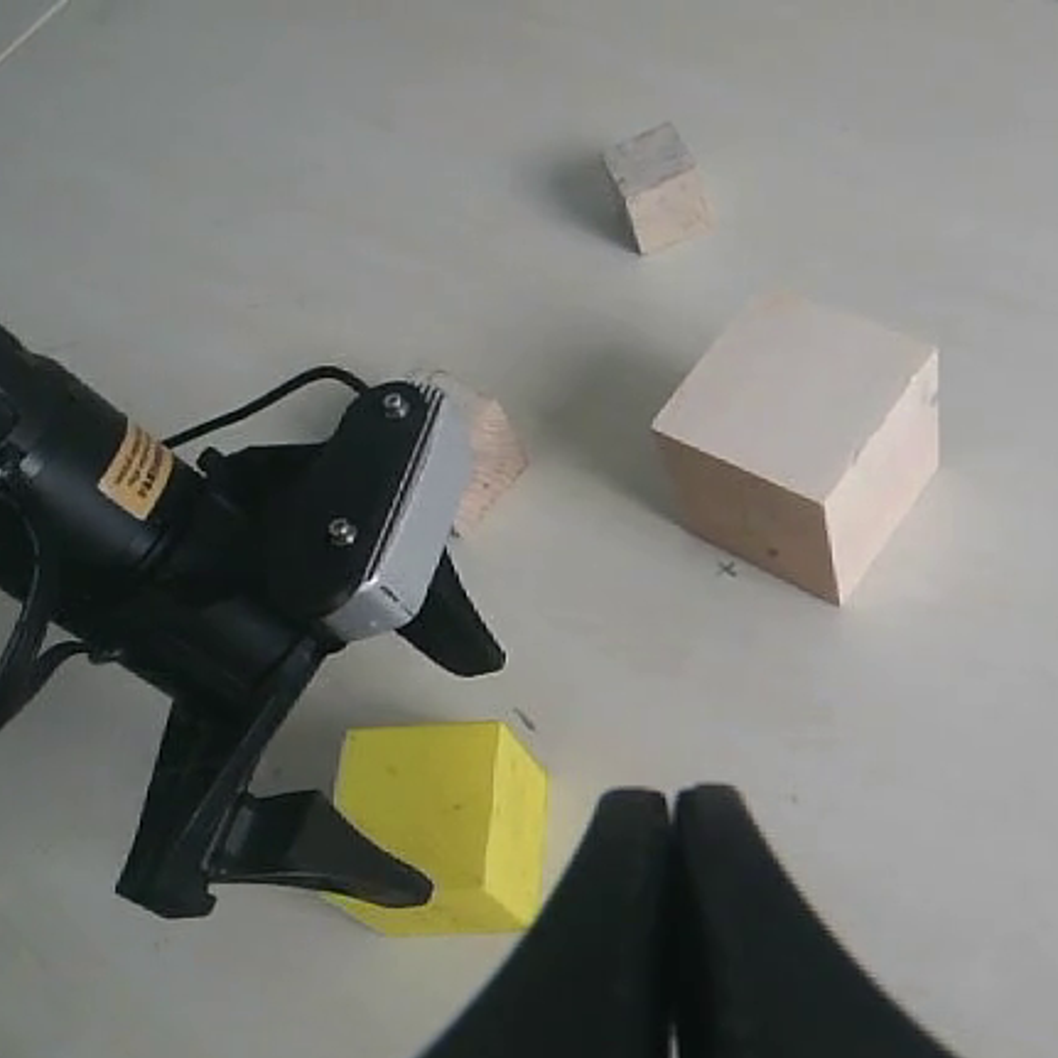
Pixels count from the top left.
(1) To move the view from the yellow cube near 445,796 over to the grained light-wood cube near 799,435, should the frame pan right or left?
Solution: right
(2) From one position equally far from both, which of the grained light-wood cube near 799,435 or the tiny pale wooden cube near 651,165 would still fit entirely in the frame at a tighter zoom?
Solution: the tiny pale wooden cube
(3) Which word should not go in the gap of 'in real life, the tiny pale wooden cube near 651,165 is ___ than the grained light-wood cube near 799,435', smaller or bigger?
Solution: bigger
